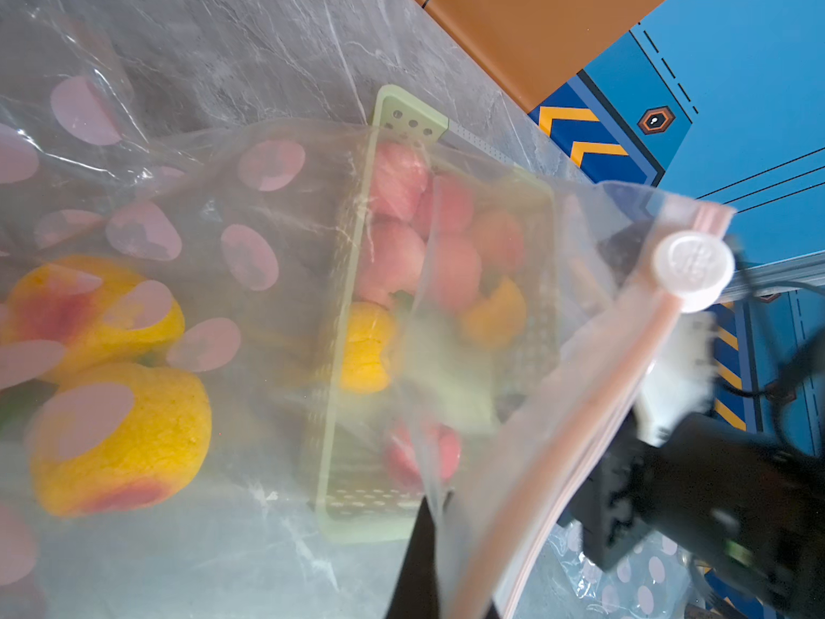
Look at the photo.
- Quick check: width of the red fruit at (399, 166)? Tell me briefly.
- About 1.8 inches, judging by the image.
